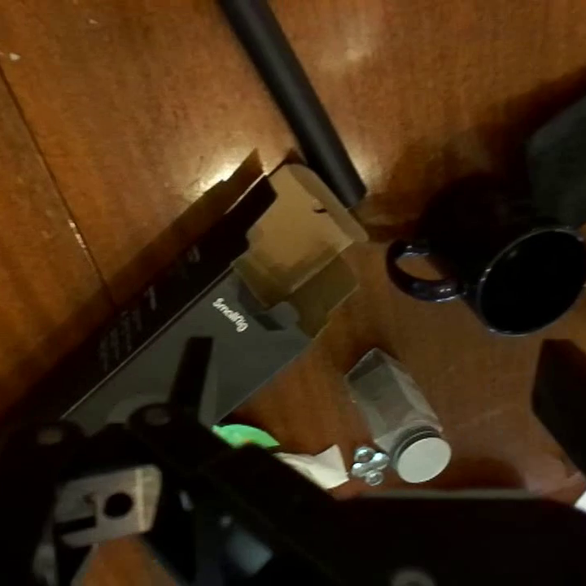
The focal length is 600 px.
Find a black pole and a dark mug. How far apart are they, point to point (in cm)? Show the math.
Black pole: at (318, 135), depth: about 37.4 cm
Dark mug: at (496, 245), depth: about 38.3 cm
Offset across the image: about 13.3 cm
Depth offset = 38.3 - 37.4 = 0.9 cm
Total distance = sqrt(offset across the image^2 + depth offset^2) = sqrt(13.3^2 + 0.9^2) = 13.3 cm
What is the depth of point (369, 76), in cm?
39.5
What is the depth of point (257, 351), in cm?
39.1
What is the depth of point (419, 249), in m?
0.449
